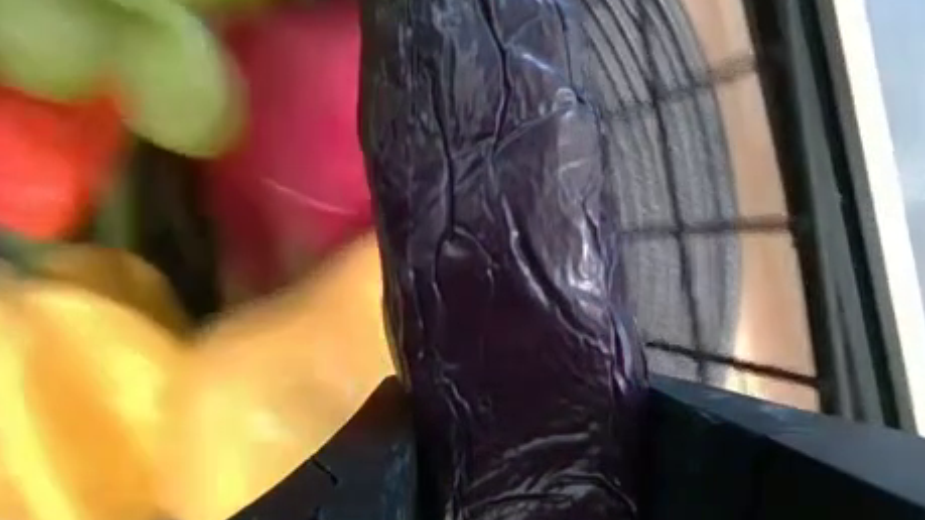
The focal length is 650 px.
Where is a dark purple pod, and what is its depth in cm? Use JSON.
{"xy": [512, 335], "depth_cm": 8.0}
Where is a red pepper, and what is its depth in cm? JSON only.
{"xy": [11, 154], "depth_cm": 11.5}
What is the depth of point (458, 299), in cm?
8.1
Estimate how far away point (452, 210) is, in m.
0.080
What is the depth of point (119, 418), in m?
0.155
